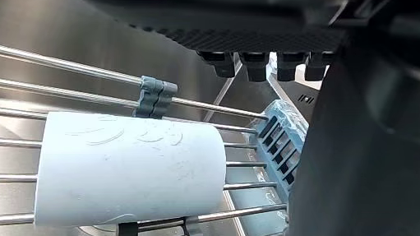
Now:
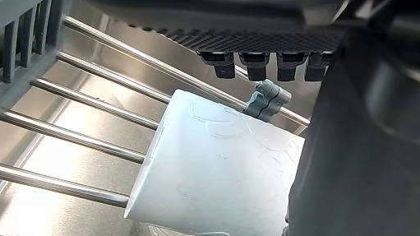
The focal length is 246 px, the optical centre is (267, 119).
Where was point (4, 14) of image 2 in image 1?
out of view
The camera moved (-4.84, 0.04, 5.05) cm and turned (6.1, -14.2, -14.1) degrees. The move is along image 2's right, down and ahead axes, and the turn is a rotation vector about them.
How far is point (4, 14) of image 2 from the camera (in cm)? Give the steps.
In image 1: out of view, so can't triangulate
Depth ≈ 12.4 cm
